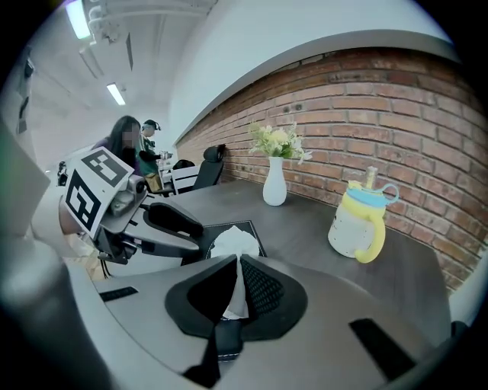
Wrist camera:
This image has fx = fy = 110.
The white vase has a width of 79 millimeters.
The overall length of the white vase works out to 198 millimeters.
